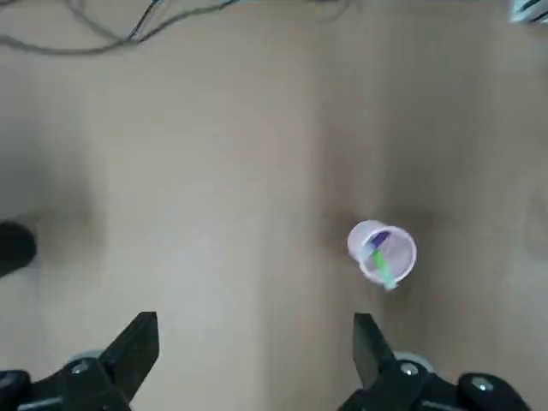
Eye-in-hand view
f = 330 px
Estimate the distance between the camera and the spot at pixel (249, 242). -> 0.61 metres.
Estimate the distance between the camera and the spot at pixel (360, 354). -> 0.13 metres.
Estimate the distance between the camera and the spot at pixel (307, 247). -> 0.61 metres.
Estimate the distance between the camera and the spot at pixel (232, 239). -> 0.61 metres.
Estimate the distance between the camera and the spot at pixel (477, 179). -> 0.60 metres.
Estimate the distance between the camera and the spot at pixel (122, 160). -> 0.59 metres.
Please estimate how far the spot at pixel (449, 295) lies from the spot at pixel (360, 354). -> 0.59 metres.
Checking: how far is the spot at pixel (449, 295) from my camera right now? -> 0.63 metres.
